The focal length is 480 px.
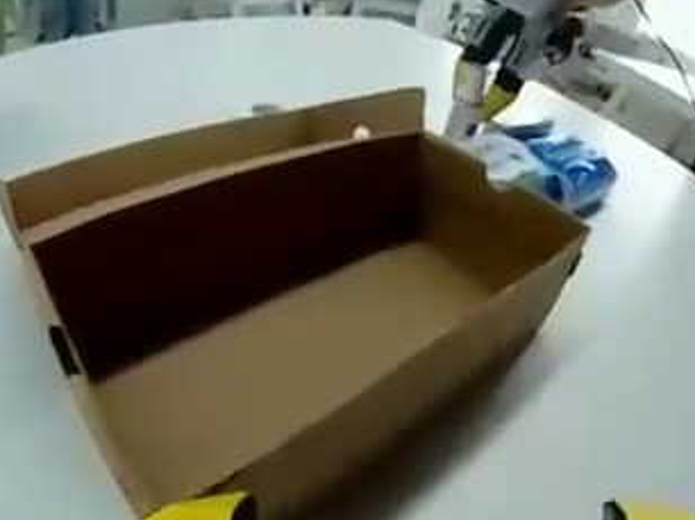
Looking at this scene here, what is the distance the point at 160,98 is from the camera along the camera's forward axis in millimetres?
579

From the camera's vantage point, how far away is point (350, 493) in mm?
219

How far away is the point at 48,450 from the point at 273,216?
0.20m

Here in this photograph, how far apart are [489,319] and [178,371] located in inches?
6.81

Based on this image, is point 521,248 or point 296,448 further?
point 521,248

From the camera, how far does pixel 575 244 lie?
27.0cm

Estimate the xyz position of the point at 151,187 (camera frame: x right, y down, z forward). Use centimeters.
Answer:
(-16.5, -6.2, 37.8)

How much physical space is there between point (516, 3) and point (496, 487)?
38.7 centimetres

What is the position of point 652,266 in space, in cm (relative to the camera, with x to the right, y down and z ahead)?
(32.2, 0.1, 43.9)

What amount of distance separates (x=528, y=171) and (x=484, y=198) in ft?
0.28

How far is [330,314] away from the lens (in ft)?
1.02

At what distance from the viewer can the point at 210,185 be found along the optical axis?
0.26 meters

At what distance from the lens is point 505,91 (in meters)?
0.44

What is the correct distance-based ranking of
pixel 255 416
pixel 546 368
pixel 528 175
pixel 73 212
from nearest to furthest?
pixel 255 416, pixel 546 368, pixel 73 212, pixel 528 175

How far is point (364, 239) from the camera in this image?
37.6 cm

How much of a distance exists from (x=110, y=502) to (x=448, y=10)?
4.62 metres

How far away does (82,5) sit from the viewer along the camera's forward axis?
212.9 cm

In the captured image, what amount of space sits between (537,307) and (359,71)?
2.003 feet

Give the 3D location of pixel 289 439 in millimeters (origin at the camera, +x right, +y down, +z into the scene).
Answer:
(-20, 57, 147)

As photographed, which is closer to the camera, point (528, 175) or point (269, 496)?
point (269, 496)

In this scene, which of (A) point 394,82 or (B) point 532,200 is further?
(A) point 394,82

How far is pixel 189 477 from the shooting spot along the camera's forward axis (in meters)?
0.21

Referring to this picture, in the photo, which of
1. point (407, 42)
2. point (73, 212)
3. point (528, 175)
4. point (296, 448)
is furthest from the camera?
point (407, 42)
